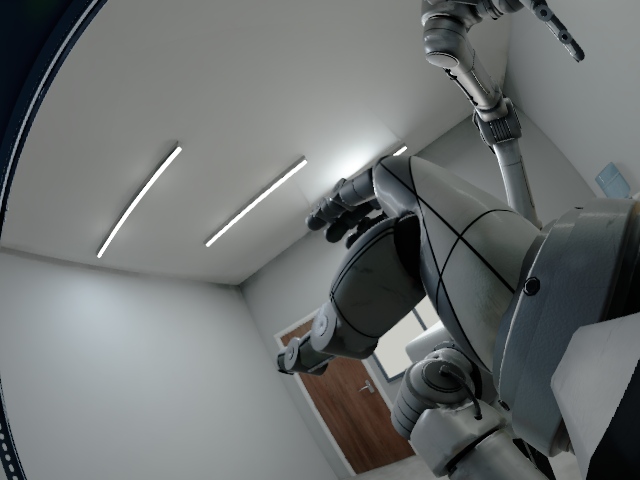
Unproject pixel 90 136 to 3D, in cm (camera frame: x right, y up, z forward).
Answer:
(-123.7, 55.8, 106.0)

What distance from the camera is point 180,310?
2467mm

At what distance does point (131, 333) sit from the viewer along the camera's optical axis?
181.6 centimetres

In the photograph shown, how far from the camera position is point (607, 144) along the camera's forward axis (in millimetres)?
1435

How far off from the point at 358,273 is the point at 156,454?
2254mm

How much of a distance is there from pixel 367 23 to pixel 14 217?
2.583 metres

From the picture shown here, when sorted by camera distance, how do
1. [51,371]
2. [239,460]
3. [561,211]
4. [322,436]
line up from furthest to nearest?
[322,436] > [561,211] > [239,460] > [51,371]

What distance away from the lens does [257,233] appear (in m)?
2.787

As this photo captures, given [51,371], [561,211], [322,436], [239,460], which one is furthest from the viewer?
[322,436]

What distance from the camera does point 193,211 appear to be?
2.030 meters

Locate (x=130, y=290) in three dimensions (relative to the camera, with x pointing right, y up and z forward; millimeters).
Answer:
(-1696, -452, 2055)

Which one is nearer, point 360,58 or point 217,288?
point 360,58

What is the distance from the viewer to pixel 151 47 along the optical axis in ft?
2.961

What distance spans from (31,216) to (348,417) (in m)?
3.451

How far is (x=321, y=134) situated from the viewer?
2.028 m

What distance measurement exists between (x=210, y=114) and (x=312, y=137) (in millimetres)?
832

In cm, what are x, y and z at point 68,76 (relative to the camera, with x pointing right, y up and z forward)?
(-116.3, 75.6, 73.9)

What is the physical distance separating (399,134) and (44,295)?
131.18 inches

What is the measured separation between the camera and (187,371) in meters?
2.075

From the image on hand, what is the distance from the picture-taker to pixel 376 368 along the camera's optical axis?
2671 mm

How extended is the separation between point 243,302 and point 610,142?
450.4cm

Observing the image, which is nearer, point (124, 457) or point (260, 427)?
point (124, 457)

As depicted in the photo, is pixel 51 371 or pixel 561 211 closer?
pixel 51 371
